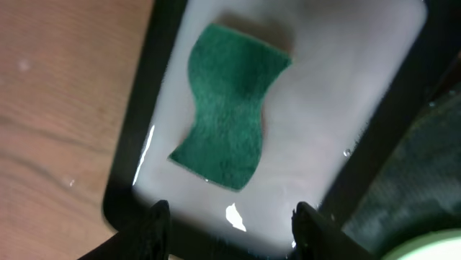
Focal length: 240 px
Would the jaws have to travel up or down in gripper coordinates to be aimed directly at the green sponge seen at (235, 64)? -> Up
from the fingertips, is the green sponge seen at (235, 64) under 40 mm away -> No
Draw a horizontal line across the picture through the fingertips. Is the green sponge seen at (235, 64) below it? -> No
